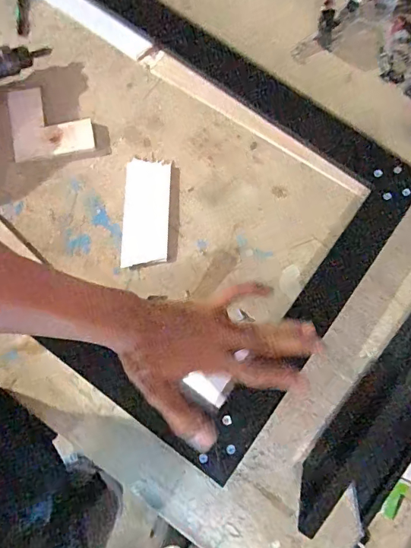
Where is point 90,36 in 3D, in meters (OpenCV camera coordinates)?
(-0.143, -0.298, 0.554)

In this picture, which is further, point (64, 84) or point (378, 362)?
point (64, 84)

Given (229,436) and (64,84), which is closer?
(229,436)

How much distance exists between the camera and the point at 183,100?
52.9 centimetres

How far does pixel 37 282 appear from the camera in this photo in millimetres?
364

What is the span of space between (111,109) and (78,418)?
34.7 centimetres

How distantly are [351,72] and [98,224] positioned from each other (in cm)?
35.5

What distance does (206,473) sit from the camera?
0.452m

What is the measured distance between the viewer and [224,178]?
0.514 meters

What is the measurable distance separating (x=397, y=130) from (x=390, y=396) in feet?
0.988

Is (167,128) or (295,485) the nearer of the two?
(295,485)

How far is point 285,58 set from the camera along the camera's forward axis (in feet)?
1.761

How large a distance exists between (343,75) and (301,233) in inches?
8.16

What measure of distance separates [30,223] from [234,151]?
0.247 metres

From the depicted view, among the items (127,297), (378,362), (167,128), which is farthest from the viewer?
(167,128)

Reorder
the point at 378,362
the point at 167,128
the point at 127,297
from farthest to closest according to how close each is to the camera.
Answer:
the point at 167,128, the point at 378,362, the point at 127,297

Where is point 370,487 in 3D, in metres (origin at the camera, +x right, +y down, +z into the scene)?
(0.155, 0.198, 0.423)

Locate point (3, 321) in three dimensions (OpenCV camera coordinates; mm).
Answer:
(-155, 36, 358)

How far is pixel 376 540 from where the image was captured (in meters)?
0.444

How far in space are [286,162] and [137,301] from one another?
244mm

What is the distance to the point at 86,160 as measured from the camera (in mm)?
520

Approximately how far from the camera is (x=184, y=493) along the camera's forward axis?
457 mm

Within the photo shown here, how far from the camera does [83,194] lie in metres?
0.516
